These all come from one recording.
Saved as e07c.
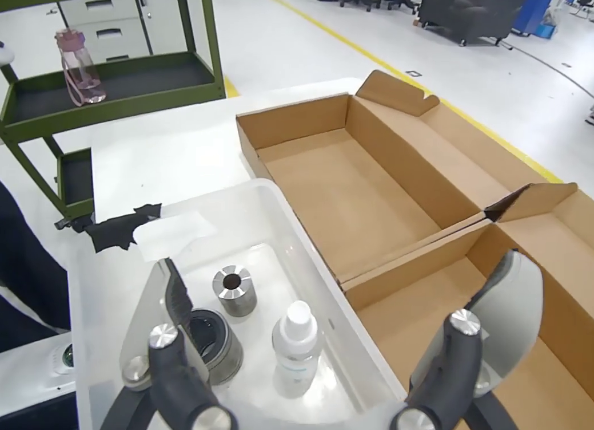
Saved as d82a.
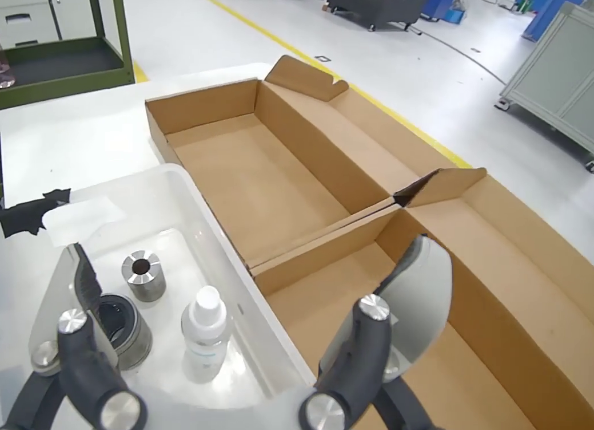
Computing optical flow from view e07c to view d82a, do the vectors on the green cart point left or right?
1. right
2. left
2

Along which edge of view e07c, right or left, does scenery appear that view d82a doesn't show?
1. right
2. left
2

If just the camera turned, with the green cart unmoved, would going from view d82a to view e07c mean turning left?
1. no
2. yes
2

